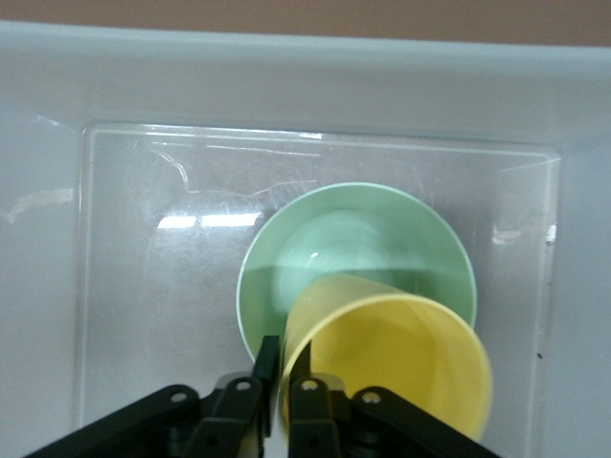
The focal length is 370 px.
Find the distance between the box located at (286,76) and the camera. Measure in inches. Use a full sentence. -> The box located at (286,76) is at a depth of 6.0 inches.
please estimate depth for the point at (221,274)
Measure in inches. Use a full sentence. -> The range from the camera to the point at (221,274) is 9.3 inches.
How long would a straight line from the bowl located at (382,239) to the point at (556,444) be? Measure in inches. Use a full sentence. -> Measured point to point, the bowl located at (382,239) and the point at (556,444) are 6.7 inches apart.
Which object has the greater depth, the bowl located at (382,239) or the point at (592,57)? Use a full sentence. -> In this photo, of the bowl located at (382,239) and the point at (592,57), the more distant one is the bowl located at (382,239).
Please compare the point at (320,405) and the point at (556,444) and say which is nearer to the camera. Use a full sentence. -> Between the point at (320,405) and the point at (556,444), the one that comes first in depth is the point at (320,405).
